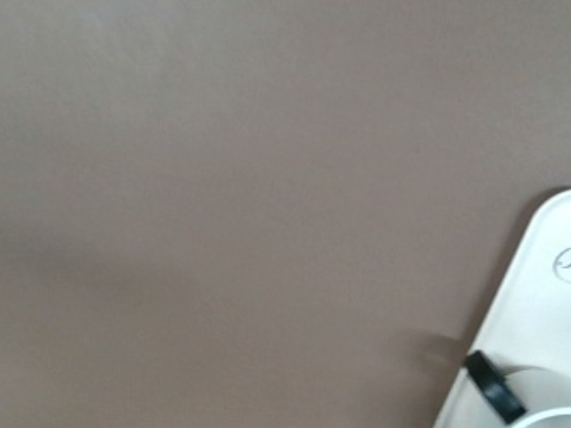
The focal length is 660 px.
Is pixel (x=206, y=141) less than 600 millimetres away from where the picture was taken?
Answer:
yep
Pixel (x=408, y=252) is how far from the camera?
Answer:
448 millimetres
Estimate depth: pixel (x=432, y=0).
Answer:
433 millimetres
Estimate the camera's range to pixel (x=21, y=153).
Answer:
473 millimetres
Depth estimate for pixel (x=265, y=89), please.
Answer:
449 millimetres
